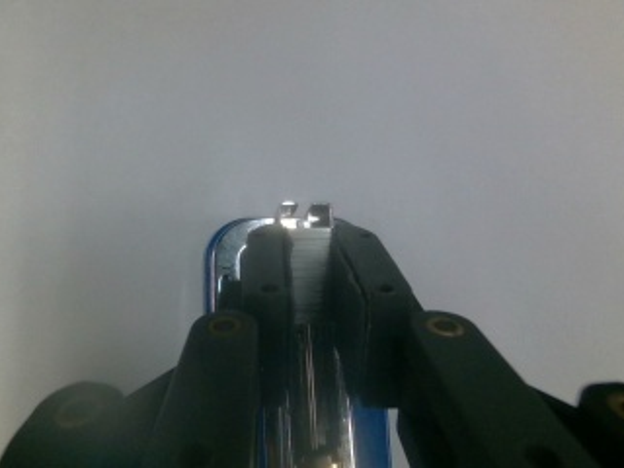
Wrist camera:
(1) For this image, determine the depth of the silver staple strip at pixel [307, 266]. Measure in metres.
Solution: It's about 0.10 metres away.
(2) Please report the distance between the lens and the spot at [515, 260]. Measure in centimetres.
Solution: Somewhere near 17 centimetres.
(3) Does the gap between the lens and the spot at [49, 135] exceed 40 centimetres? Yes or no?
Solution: No
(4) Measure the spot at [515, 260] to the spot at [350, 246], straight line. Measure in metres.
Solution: I get 0.10 metres.
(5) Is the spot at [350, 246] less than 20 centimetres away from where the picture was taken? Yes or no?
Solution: Yes
